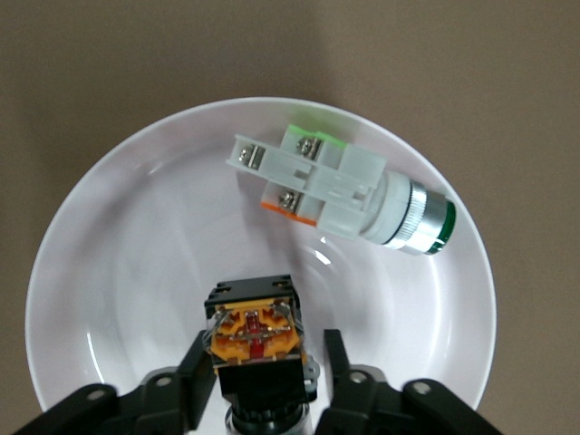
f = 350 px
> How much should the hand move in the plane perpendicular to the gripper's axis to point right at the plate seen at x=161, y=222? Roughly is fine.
43 millimeters to the left and 60 millimeters up.
